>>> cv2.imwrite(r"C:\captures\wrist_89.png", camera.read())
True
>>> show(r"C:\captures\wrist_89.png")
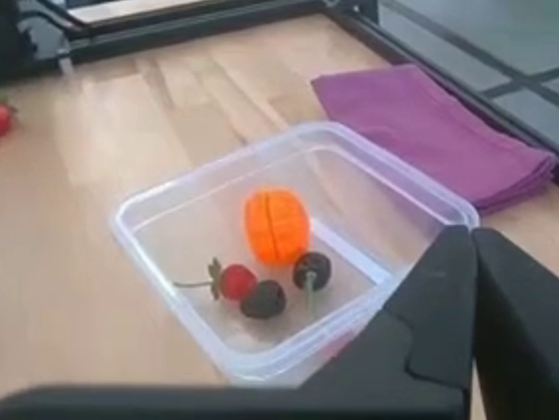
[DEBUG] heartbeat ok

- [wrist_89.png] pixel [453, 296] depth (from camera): 7.6 cm.
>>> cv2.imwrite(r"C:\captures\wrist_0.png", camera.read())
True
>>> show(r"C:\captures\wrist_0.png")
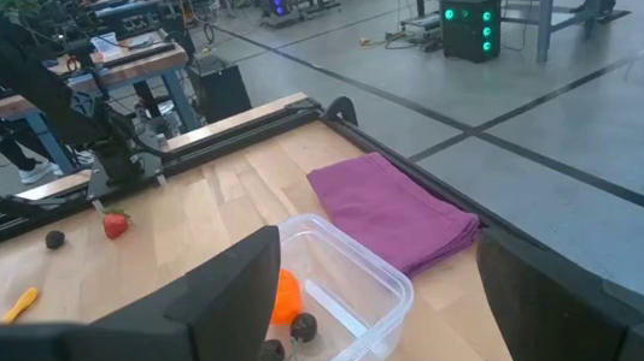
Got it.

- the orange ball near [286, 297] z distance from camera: 35.5 cm.
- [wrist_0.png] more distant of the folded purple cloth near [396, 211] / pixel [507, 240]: The folded purple cloth near [396, 211].
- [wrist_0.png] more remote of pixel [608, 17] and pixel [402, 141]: Pixel [608, 17].
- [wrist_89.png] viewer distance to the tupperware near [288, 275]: 43.4 cm.
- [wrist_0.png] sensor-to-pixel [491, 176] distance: 191.1 cm.
